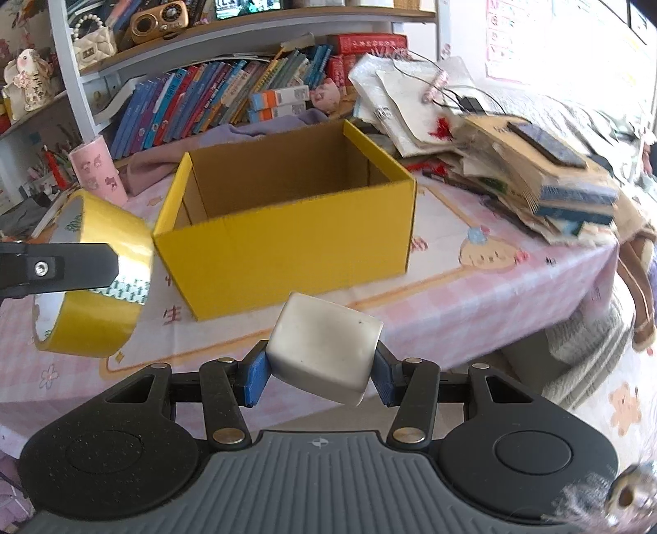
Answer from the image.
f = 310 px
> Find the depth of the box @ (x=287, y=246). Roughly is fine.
267 mm.
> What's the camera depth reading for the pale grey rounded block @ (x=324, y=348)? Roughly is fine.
119 mm.
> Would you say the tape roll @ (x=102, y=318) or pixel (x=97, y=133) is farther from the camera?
Pixel (x=97, y=133).
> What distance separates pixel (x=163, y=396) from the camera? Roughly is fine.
67 mm.
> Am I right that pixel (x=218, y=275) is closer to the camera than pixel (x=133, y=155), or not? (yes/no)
Yes.
